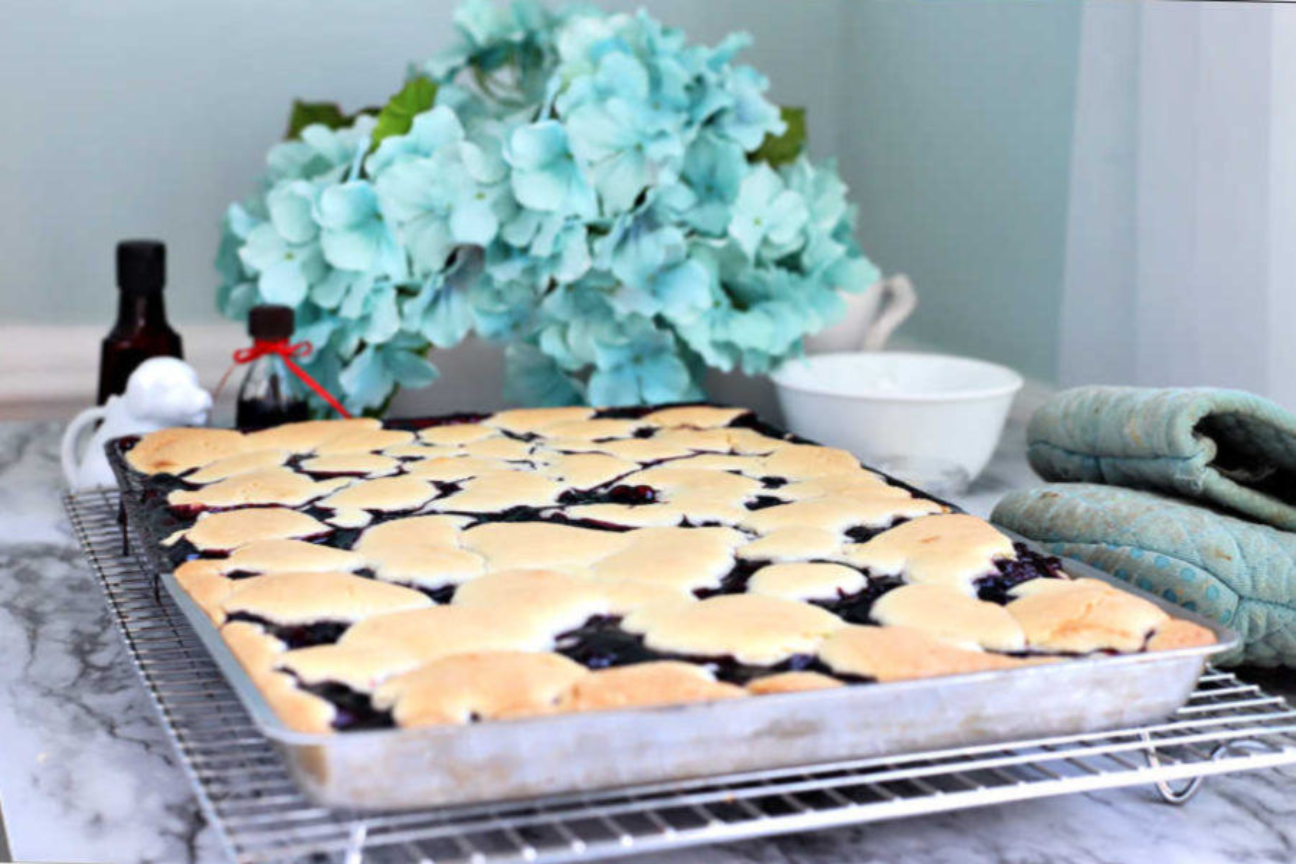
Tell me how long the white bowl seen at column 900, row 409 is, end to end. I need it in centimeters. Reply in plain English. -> I'd put the white bowl seen at column 900, row 409 at 12.3 centimetres.
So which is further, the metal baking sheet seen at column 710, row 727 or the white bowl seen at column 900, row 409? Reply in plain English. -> The white bowl is further away.
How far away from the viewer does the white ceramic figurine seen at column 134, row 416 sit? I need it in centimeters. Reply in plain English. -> Its depth is about 116.1 centimetres.
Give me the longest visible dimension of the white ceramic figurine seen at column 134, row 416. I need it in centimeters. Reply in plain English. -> About 8.3 centimetres, I think.
